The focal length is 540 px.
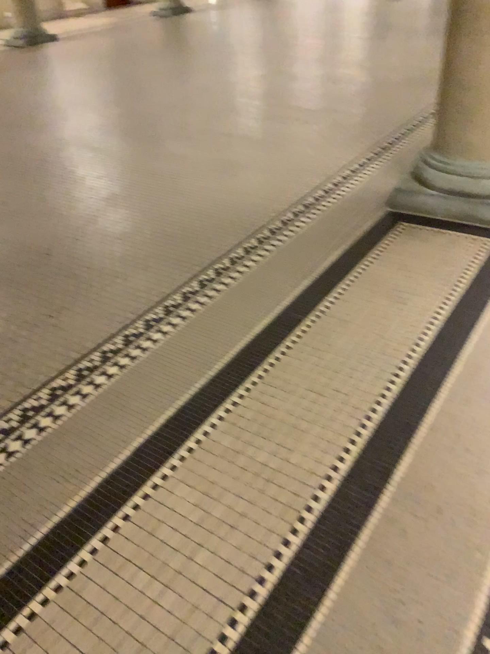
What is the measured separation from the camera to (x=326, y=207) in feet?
10.4

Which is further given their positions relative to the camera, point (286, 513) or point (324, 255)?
point (324, 255)

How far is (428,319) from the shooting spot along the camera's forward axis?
2166mm

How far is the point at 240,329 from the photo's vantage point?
2201 mm

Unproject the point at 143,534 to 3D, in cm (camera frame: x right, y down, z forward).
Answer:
(-27, 57, 145)

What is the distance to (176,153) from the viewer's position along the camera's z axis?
165 inches

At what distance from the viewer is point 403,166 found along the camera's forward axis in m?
3.57

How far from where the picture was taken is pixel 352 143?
13.4 ft

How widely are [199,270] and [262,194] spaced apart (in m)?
1.00

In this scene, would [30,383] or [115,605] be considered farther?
[30,383]

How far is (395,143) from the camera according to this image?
393 cm

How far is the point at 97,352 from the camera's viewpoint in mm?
2143

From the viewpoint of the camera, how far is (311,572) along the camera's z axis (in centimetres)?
133

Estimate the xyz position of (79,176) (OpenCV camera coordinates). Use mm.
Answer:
(-1183, -1031, 3891)

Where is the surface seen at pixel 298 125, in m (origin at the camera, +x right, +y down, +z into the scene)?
(0.46, -1.65, 4.60)

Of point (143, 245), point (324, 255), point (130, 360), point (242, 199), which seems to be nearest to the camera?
point (130, 360)

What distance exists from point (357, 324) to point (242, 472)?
851 millimetres

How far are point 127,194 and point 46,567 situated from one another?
103 inches

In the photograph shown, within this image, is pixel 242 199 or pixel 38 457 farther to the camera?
pixel 242 199

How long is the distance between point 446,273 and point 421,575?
4.92 feet

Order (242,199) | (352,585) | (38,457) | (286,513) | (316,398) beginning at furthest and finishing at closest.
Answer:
(242,199)
(316,398)
(38,457)
(286,513)
(352,585)

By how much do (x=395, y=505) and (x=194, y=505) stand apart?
0.55 metres

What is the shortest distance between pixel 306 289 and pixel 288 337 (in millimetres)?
361
